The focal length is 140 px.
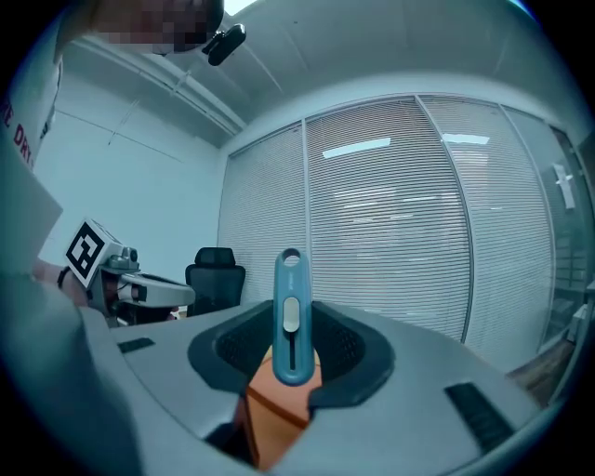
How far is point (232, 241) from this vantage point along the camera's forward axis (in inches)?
55.72

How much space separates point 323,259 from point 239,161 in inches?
60.66

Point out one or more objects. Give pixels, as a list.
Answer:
- utility knife [290,316]

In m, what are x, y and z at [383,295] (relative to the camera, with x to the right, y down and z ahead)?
(0.533, 0.379, 0.748)

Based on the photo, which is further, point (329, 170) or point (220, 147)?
point (220, 147)

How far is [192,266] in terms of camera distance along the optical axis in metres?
1.065

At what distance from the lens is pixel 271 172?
129.2 cm

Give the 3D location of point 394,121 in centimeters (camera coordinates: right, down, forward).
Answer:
(78.0, -90.0, 80.8)

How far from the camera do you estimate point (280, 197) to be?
1.202 metres

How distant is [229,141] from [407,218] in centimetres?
232.9

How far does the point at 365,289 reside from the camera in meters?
0.803

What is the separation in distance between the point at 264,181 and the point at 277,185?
0.178 metres

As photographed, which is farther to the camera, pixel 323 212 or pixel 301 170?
pixel 301 170

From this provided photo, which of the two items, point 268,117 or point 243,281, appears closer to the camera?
point 243,281

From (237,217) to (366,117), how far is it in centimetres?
155.3

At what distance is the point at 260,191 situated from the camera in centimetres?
132.4

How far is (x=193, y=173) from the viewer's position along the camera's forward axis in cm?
147.7

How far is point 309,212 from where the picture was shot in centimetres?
103.7
